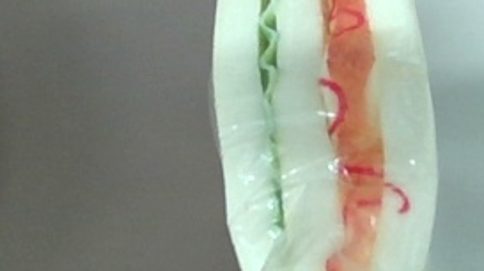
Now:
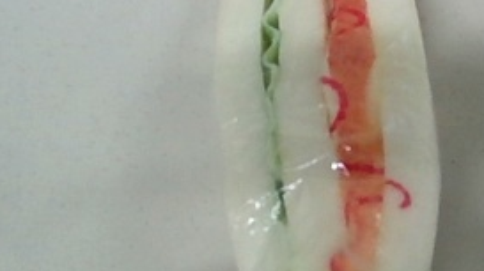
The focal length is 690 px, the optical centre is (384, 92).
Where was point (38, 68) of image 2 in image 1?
[446, 97]
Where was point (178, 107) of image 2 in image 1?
out of view
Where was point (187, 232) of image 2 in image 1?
out of view
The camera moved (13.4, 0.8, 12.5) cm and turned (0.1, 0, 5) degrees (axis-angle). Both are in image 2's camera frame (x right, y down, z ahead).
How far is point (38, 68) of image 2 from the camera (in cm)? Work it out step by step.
In image 1: (446, 97)
Lens distortion: small
Without the rotation = (446, 97) rotated by (-0.1, 0, -5) degrees = (446, 93)
Parallax in x = 446 − 38 = 408 px
Pixels from centre = 446 − 384 = 62 px
Depth = (focal length × move right − pixels from centre × move ahead) ÷ parallax = (690 × 13.4 − 62 × 12.5) ÷ 408 = (9246 − 775) ÷ 408 = 8471 ÷ 408 = 20.8 cm
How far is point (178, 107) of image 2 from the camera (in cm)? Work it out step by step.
In image 1: out of view, so can't triangulate
Depth ≈ 20.8 cm
